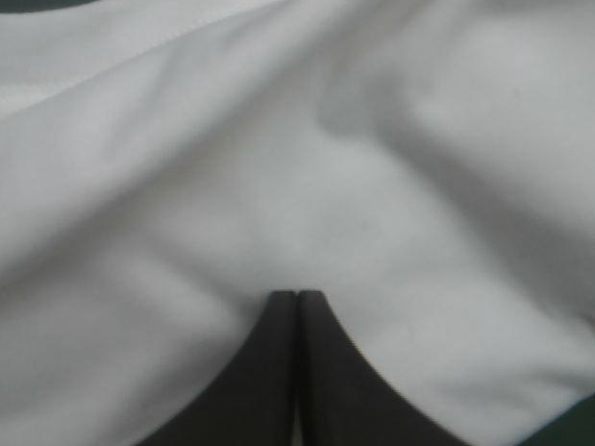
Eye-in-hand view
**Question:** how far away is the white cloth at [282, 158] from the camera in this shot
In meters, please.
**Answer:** It's roughly 0.131 m from the lens.

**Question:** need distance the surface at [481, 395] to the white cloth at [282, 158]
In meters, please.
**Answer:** It comes to 0.084 m.

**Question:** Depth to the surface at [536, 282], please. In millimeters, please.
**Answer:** Around 141 mm.

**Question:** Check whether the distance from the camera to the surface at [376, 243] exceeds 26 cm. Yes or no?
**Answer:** No

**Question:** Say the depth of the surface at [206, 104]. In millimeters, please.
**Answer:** It's 120 mm away.

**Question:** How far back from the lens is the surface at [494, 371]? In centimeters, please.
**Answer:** Somewhere near 13.2 cm.

